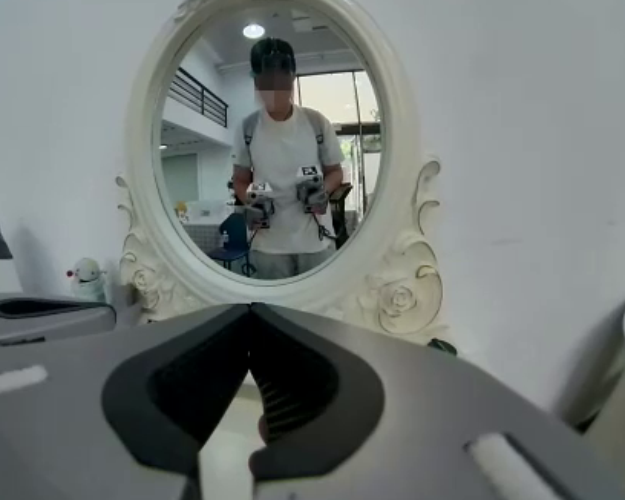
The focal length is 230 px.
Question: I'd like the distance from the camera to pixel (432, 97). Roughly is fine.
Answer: around 34 cm

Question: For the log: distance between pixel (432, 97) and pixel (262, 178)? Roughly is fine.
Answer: around 34 cm

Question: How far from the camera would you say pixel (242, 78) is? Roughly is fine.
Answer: around 35 cm

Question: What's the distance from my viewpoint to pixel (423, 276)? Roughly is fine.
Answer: around 41 cm

